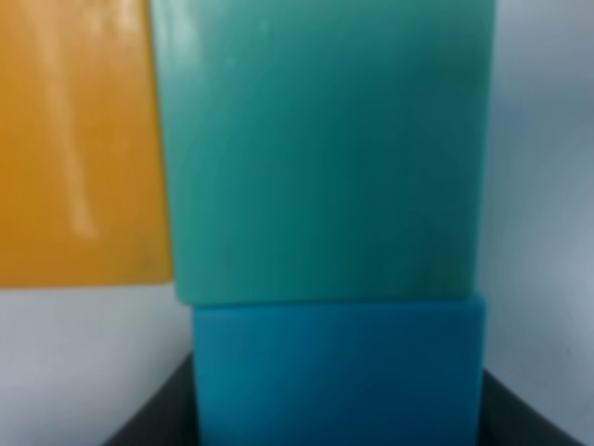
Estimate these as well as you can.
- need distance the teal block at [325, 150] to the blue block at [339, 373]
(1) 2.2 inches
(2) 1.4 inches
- (2) 1.4 inches
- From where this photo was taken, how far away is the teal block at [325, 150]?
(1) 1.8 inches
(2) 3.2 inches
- (2) 3.2 inches
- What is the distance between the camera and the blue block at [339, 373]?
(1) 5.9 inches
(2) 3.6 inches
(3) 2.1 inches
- (2) 3.6 inches
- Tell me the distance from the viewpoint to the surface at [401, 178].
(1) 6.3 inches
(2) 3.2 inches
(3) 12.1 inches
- (2) 3.2 inches
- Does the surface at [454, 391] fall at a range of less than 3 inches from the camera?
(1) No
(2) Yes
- (1) No
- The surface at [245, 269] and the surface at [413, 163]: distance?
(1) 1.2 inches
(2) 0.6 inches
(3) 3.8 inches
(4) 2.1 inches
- (1) 1.2 inches
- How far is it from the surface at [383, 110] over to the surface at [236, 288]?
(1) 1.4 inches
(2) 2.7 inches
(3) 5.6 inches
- (1) 1.4 inches
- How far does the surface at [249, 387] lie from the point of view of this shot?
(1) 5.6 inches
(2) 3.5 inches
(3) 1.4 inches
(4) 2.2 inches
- (2) 3.5 inches
